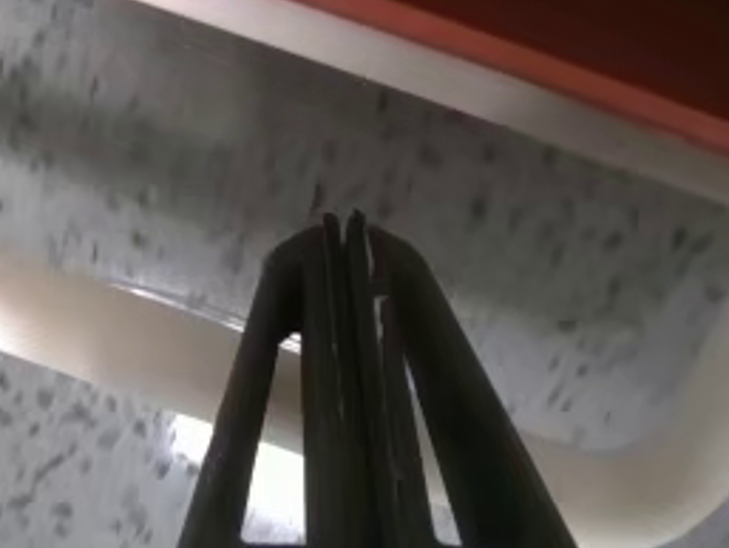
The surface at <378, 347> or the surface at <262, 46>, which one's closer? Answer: The surface at <378, 347>
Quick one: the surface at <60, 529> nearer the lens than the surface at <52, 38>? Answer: No
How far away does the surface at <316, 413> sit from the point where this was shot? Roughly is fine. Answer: Around 9cm
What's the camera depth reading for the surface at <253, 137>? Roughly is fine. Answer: Around 15cm
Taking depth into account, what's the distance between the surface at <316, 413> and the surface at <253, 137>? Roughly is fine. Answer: Around 7cm
